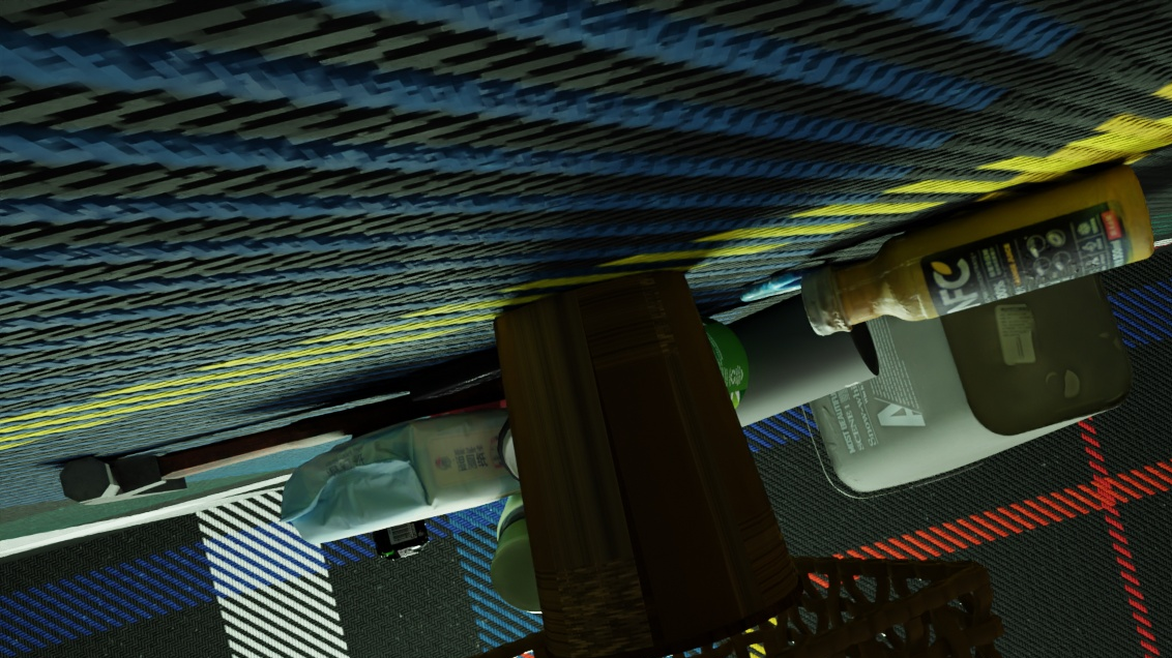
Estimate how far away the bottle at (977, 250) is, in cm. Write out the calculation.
Edge pixels: (806, 317), (1147, 208)
Real size ≈ 20.4 cm
Apparent size = √((1147 - 806)² + (317 - 208)²) = 358 px
Focal length ≈ 950 px
Depth = focal length × real size / apparent size = 950 × 20.4 / 358 = 54.1 cm
